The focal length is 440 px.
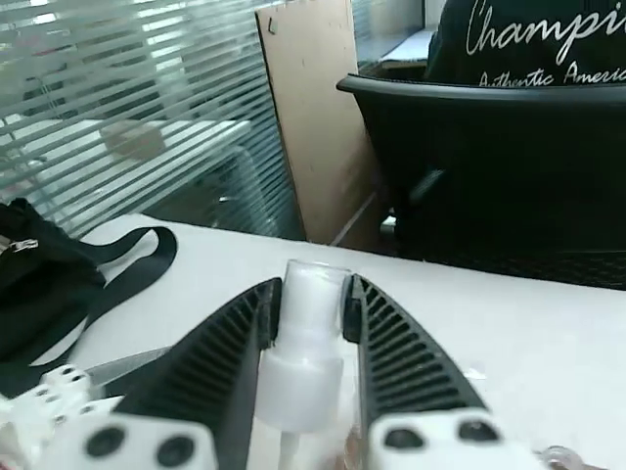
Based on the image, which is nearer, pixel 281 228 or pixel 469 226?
pixel 469 226

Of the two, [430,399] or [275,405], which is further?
[275,405]

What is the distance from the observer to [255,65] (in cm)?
115.3

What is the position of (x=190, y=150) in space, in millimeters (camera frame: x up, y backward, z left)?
(196, -1019, 306)

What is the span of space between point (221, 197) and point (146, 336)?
26.29 inches

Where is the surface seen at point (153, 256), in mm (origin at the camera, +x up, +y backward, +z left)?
(-29, -628, 241)

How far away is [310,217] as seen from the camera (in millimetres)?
1310

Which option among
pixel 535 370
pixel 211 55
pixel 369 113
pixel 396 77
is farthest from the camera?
pixel 396 77

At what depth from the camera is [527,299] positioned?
456mm

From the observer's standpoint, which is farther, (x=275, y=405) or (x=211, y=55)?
(x=211, y=55)

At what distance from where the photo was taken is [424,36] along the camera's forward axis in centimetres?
183.1

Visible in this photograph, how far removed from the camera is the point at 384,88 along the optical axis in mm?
540

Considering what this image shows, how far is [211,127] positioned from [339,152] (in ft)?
1.570

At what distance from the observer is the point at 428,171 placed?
64.0cm

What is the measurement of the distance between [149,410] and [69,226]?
82.6cm

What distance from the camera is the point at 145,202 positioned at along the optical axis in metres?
0.929

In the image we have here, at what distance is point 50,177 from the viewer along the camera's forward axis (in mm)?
745

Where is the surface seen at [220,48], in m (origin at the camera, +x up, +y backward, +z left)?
(0.439, -1.040, 0.240)

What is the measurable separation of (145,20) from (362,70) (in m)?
0.840

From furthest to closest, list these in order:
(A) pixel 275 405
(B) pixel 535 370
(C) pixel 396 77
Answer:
(C) pixel 396 77
(B) pixel 535 370
(A) pixel 275 405

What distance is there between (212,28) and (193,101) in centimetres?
17.4

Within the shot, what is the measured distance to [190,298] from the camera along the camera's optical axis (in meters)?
0.548
